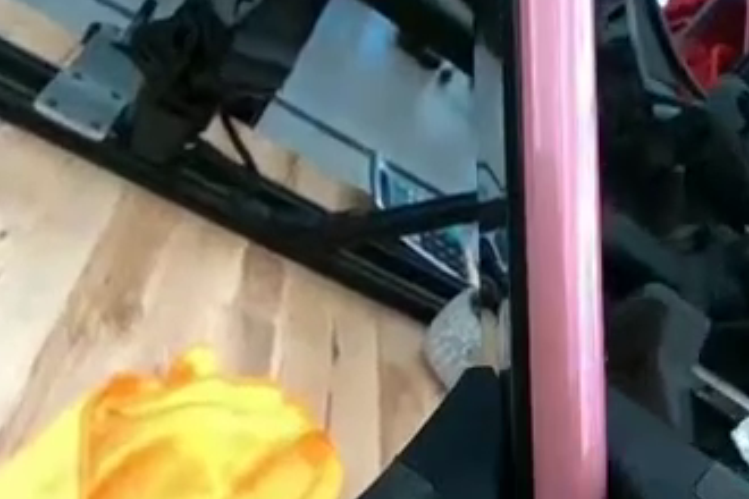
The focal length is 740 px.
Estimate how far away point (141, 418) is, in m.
0.359
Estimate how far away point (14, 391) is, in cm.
37.6
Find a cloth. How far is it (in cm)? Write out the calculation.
Location: (182, 463)
Endpoints: (12, 457), (332, 448)
Span in pixels = sqrt((332 - 12)**2 + (457 - 448)**2) = 320 px
Physical span ~ 15.8 cm
Depth = focal length * physical span / span in pixels = 740 * 15.8 / 320 = 36.5 cm
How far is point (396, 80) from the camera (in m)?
3.333
